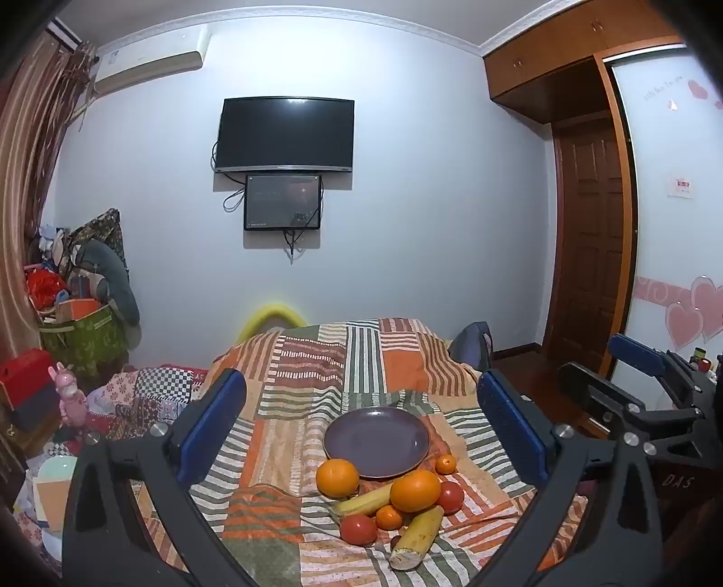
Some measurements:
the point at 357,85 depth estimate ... 1.33m.
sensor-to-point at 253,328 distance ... 1.43m.
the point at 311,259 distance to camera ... 1.48m.
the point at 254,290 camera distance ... 1.42m.
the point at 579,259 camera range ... 1.67m.
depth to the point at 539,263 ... 1.97m.
